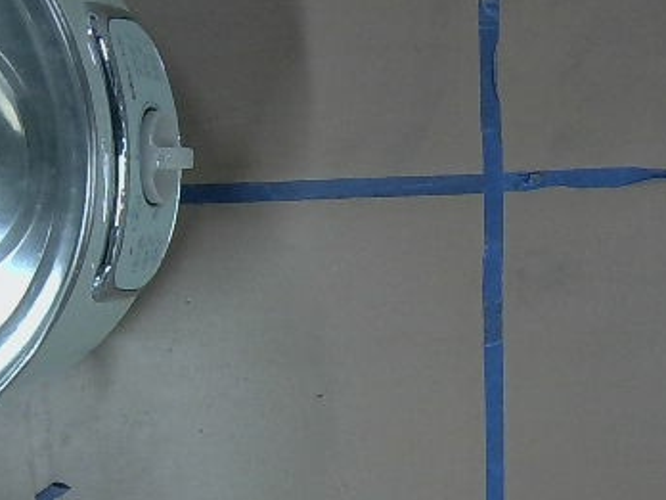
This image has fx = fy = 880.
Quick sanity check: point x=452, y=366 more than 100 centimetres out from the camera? No
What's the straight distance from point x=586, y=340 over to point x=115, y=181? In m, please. Roughly 0.256 metres in a straight line.
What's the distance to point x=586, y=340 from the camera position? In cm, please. Depth: 46.0 centimetres.
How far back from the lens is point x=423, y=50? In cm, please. Approximately 45.0 centimetres.
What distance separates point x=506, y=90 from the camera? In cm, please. Roughly 45.0 centimetres from the viewpoint.
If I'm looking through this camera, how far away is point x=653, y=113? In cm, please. Around 44.8 centimetres.
